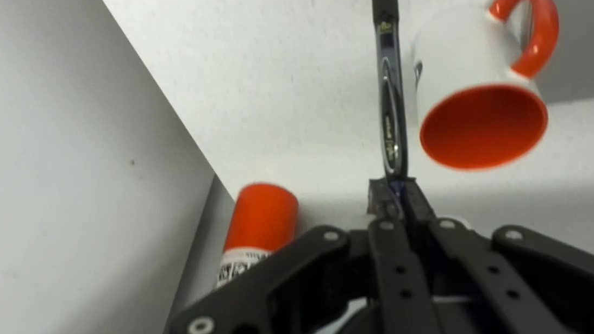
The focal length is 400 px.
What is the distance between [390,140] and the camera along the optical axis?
166 millimetres

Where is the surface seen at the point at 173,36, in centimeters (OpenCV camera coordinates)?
(-11.2, -11.9, 36.6)

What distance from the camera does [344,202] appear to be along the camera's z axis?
20.83 inches

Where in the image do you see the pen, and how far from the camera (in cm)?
(390, 86), 16.1 cm

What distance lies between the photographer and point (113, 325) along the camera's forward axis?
438 mm

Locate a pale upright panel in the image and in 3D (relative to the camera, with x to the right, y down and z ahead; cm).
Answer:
[77,190], at (-21.1, 2.2, 39.8)

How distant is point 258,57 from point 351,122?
11.8 centimetres

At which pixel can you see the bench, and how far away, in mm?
(294, 70), 375 mm

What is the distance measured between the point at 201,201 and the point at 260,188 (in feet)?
0.439

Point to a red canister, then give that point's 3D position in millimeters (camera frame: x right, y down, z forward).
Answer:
(267,217), at (-35, 62, 490)

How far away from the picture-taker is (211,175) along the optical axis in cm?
63.7

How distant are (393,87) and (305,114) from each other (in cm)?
25.8

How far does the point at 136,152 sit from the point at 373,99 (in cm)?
28.0

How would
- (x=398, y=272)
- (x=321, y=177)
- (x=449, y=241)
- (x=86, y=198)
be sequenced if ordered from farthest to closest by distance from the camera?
(x=321, y=177) > (x=86, y=198) > (x=449, y=241) > (x=398, y=272)

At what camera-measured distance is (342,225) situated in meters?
0.570

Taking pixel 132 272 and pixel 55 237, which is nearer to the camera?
pixel 55 237

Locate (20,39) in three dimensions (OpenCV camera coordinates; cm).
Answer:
(-23.0, -10.7, 34.5)

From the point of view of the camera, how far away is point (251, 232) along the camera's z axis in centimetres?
47.4

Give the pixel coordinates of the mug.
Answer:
[466, 59]

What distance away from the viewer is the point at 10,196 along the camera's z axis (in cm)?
33.6

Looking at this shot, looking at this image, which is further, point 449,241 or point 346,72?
point 346,72

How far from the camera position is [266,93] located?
402 millimetres
